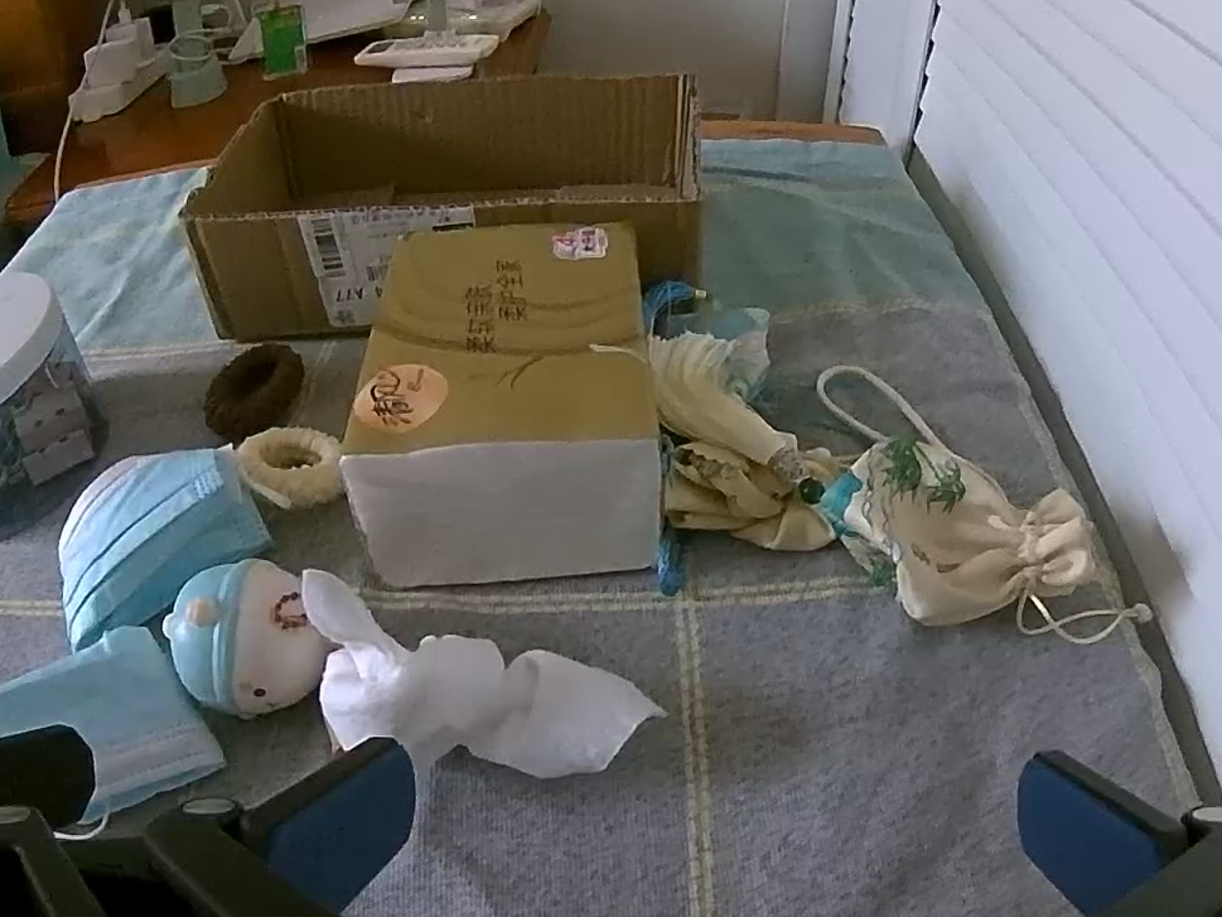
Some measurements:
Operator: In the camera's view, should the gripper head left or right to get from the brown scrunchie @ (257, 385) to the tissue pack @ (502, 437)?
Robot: Right.
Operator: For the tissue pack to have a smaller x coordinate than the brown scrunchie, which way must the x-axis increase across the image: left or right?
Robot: Left.
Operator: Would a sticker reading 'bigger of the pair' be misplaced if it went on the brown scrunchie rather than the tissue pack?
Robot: Yes.
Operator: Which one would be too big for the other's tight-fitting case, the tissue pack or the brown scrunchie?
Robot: The tissue pack.
